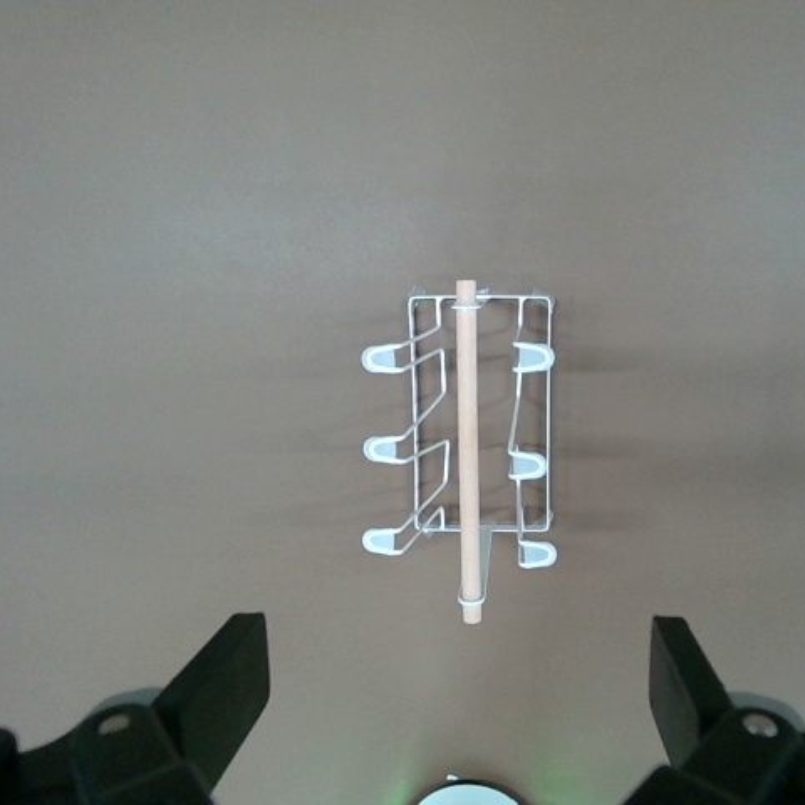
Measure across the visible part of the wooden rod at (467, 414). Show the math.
Physical size ≈ 24.7 cm
Endpoints: (464, 280), (472, 622)
Size in pixels = sqrt((472 - 464)^2 + (622 - 280)^2) = 342 px
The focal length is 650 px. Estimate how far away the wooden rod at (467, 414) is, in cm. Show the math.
Depth = focal length * physical size / size in pixels = 650 * 24.7 / 342 = 46.9 cm
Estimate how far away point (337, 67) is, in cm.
57.6
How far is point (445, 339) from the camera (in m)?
0.61
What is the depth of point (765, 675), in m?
0.67
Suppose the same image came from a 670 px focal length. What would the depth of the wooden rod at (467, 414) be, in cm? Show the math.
Depth = focal length * physical size / size in pixels = 670 * 24.7 / 342 = 48.4 cm
